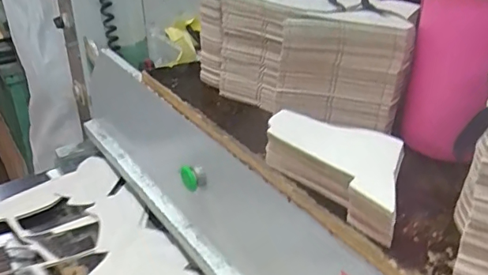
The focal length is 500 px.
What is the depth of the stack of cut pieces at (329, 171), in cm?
52.6
